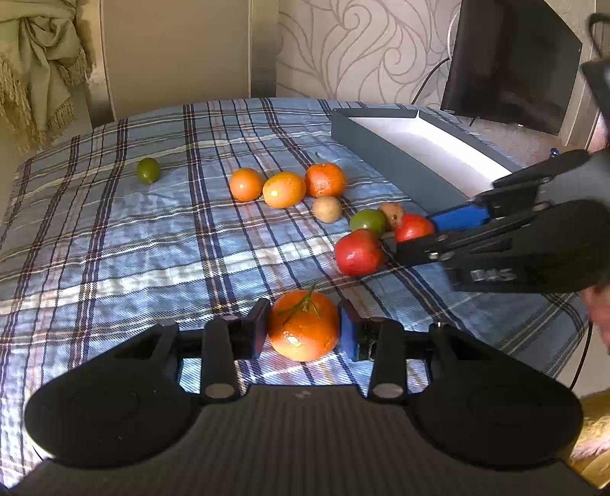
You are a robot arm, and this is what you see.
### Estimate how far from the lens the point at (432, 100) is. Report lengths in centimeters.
70.8 centimeters

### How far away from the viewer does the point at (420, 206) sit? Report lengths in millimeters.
265 millimeters

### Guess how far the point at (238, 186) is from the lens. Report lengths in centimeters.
24.7 centimeters

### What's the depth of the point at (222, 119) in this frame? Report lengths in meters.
0.389 meters

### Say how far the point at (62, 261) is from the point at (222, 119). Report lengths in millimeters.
301 millimeters

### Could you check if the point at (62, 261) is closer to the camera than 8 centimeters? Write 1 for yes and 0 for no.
0

